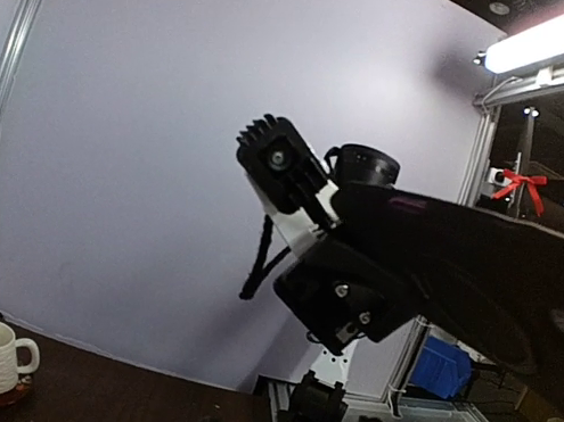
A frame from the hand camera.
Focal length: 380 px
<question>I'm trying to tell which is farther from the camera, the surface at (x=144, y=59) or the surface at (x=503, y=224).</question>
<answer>The surface at (x=144, y=59) is deeper.</answer>
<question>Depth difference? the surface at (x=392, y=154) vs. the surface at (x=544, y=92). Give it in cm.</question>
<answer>That's about 21.2 cm.</answer>
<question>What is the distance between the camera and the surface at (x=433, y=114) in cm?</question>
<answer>Estimated at 74.4 cm.</answer>
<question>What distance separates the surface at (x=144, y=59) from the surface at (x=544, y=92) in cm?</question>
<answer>It's about 74.1 cm.</answer>
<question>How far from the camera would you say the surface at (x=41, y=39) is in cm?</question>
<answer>I'd say 66.7 cm.</answer>
